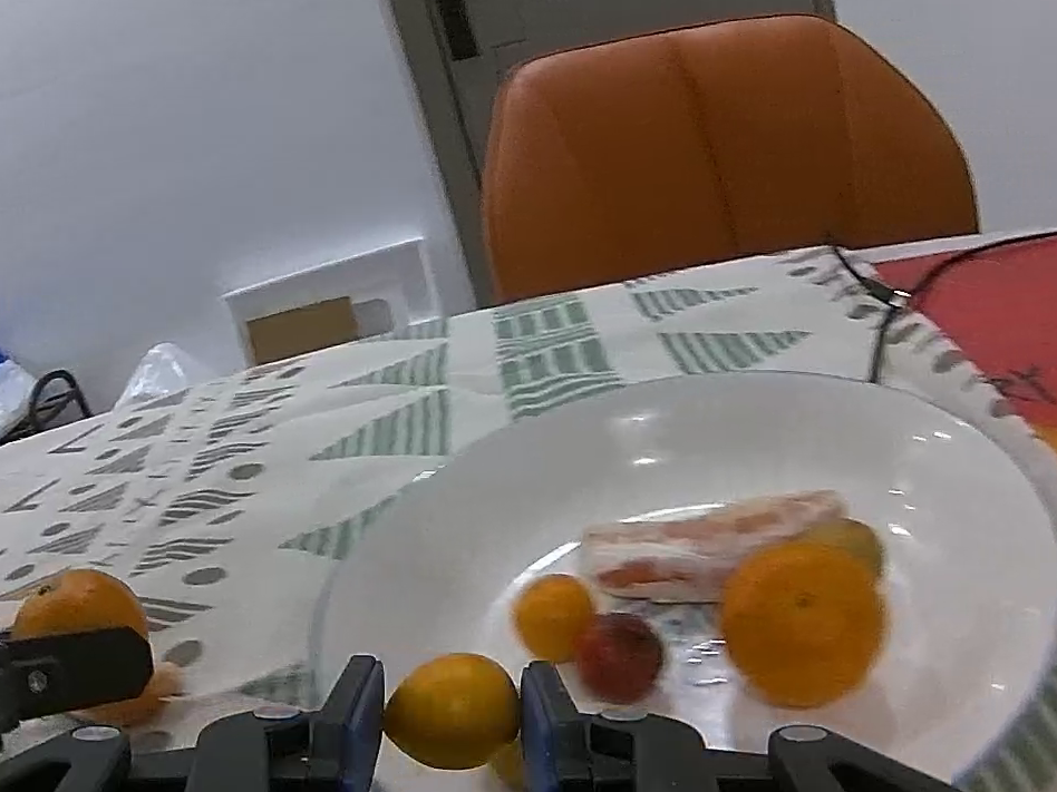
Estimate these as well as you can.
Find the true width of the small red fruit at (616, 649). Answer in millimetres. 23
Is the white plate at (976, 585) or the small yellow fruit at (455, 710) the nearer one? small yellow fruit
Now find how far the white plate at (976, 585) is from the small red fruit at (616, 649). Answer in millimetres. 99
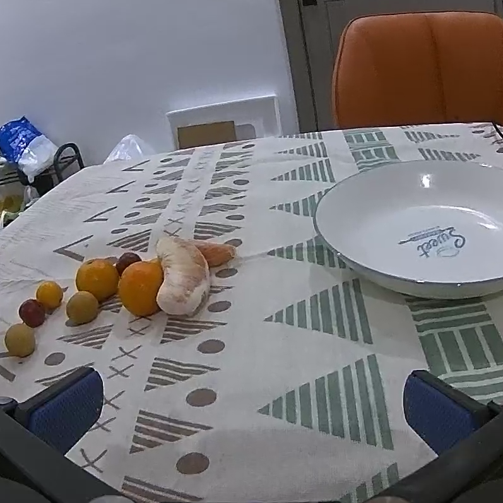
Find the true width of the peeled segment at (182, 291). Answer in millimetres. 37
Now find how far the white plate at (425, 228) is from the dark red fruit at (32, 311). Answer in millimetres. 350
